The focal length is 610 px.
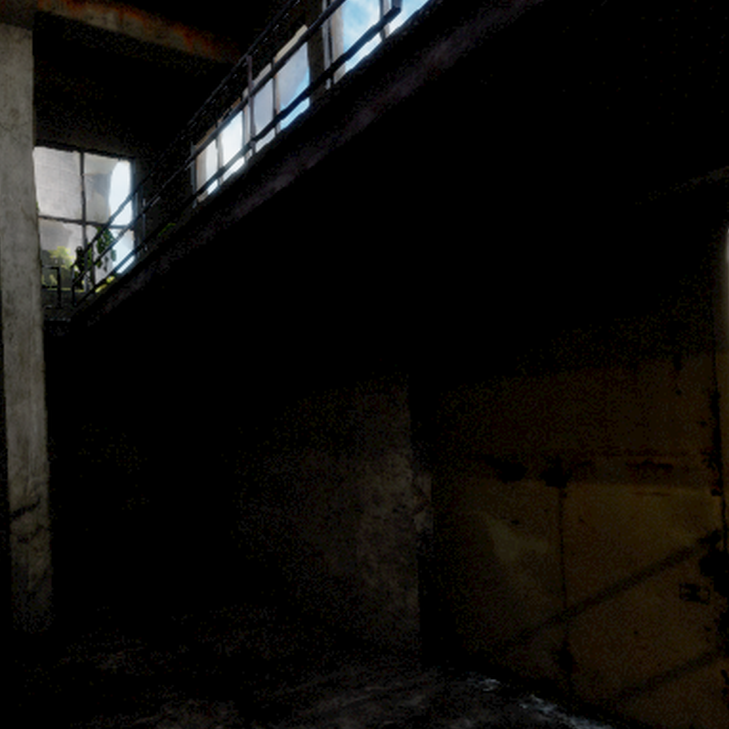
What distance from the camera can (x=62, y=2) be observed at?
306 inches

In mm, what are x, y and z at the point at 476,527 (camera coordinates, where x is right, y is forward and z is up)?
(1037, 5991, -1598)

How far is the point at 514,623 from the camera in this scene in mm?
5605

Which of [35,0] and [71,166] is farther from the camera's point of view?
[71,166]

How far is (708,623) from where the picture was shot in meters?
4.42

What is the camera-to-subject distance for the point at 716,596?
4395mm

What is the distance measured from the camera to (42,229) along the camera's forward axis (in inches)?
2814

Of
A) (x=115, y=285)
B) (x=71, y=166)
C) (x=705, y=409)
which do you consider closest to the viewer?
(x=705, y=409)

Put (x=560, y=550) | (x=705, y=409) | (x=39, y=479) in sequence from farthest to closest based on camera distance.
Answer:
(x=39, y=479) > (x=560, y=550) > (x=705, y=409)

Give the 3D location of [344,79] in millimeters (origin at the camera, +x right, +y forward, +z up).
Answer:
(-122, 3059, 1338)

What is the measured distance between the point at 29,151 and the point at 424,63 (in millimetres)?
6390

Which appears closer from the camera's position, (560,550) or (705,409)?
(705,409)

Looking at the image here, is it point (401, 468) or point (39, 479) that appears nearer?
point (401, 468)

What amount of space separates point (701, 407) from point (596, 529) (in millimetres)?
1222

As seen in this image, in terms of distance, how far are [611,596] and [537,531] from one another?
0.77 meters

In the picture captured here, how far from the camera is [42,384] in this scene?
6.98m

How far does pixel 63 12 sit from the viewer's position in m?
7.76

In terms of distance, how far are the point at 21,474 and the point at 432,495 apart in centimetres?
477

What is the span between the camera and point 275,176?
3.77m

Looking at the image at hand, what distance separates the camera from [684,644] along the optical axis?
4.52 metres

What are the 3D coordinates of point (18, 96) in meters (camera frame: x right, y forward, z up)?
(-4.27, 7.26, 3.27)

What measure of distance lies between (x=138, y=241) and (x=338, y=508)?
678 centimetres

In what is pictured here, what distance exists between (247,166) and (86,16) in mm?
6037
